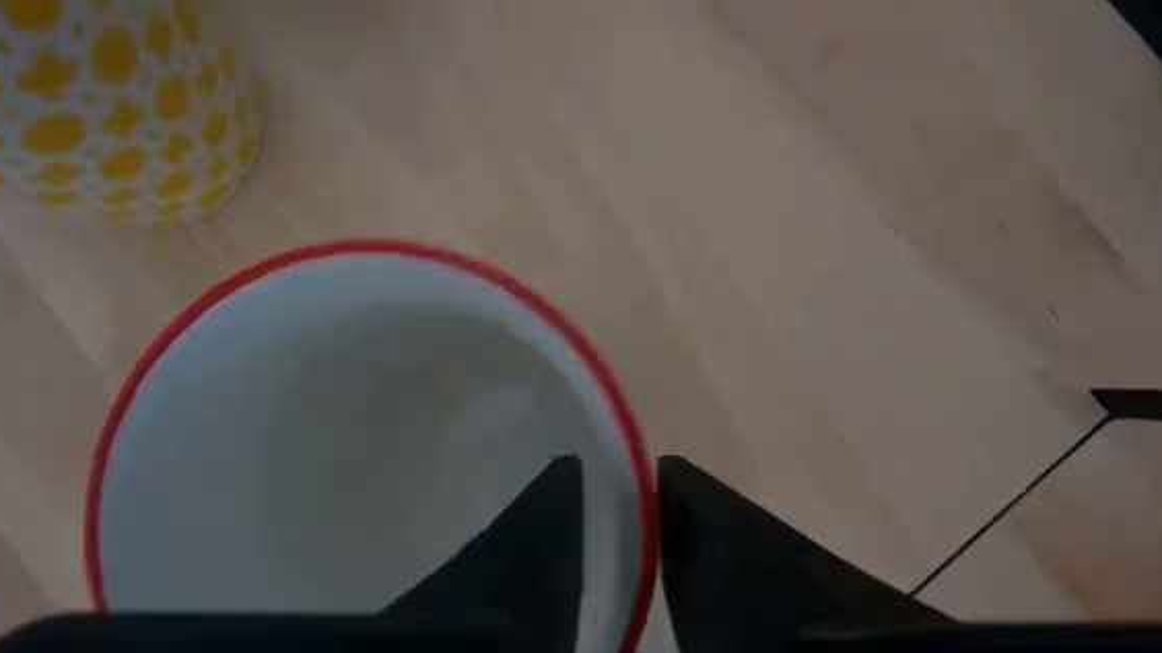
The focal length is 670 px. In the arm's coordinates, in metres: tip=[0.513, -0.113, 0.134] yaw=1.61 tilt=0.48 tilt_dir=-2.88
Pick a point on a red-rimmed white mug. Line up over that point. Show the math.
Red-rimmed white mug: pixel (369, 386)
Spot straight below the gripper: (630, 491)
Error right in the picture ≈ -0.053 m
Error up in the picture ≈ 0.020 m
Picture right, in the arm's axes = (cos(yaw), sin(yaw)) = (cos(1.61), sin(1.61)) = (-0.039, 0.999)
Picture up, in the arm's axes = (-sin(yaw), cos(yaw)) = (-0.999, -0.039)
Move = error right * picture right + error up * picture up = -0.053 * (-0.039, 0.999) + 0.020 * (-0.999, -0.039) = (-0.018, -0.054) m
Goal = tip + move = (0.513, -0.113) + (-0.018, -0.054) = (0.495, -0.167) m
Distance to move = sqrt((-0.018)^2 + (-0.054)^2) = 0.057 m
Lined up before moving (within 0.02 m)? 0.057 >= 0.02, so no
